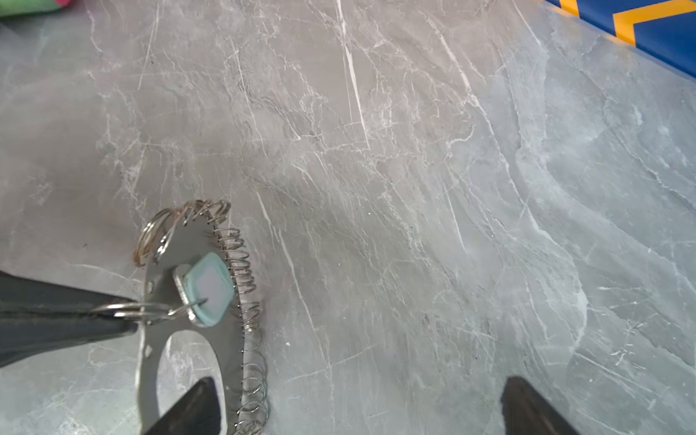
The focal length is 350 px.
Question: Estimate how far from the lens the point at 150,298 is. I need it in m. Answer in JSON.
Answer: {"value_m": 0.124}

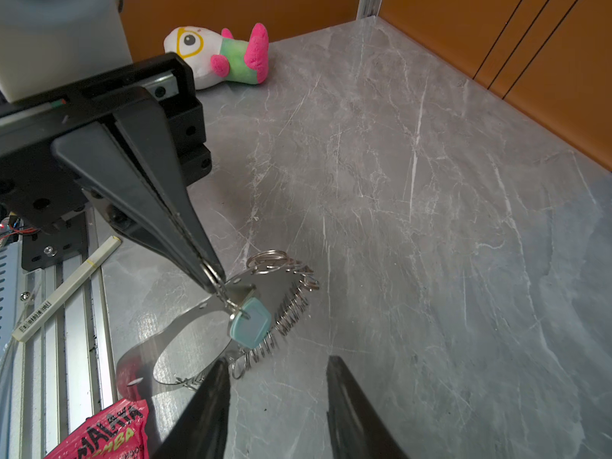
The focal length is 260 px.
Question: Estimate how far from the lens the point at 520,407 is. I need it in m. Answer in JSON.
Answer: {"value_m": 0.267}

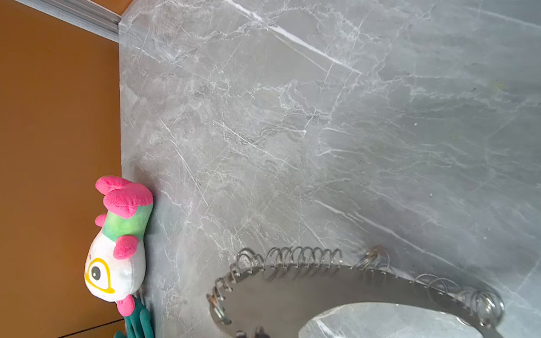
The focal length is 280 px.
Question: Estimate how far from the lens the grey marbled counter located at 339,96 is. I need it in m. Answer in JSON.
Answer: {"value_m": 0.273}

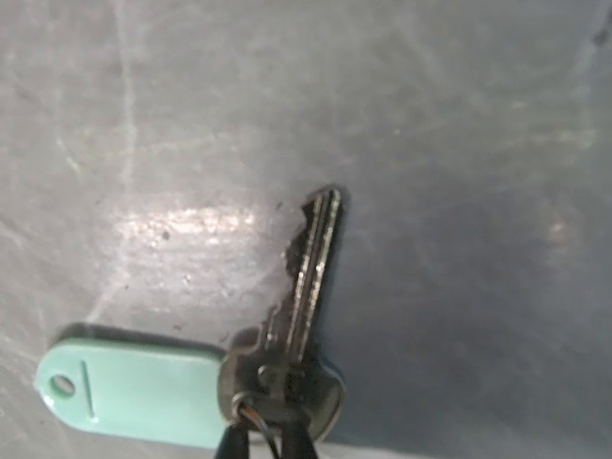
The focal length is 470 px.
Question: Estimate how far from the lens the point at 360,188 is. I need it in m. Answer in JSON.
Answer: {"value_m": 0.079}

